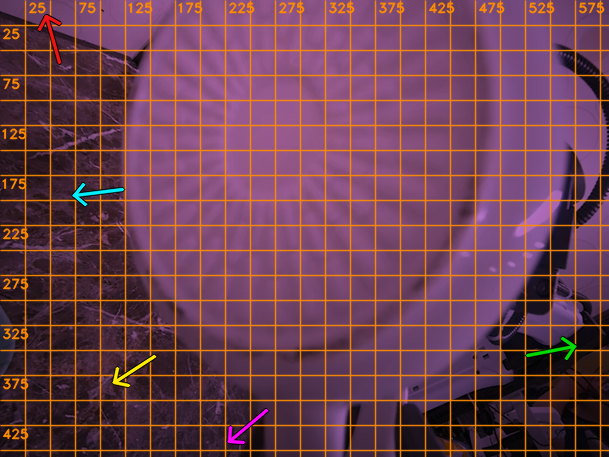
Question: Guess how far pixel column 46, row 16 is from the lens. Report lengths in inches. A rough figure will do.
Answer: around 25 inches

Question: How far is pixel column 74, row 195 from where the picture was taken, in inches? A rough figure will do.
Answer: around 19 inches

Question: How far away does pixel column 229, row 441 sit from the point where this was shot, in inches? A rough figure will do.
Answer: around 18 inches

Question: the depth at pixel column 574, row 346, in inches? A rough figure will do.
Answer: around 15 inches

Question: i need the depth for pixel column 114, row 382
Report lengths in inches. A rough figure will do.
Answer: around 15 inches

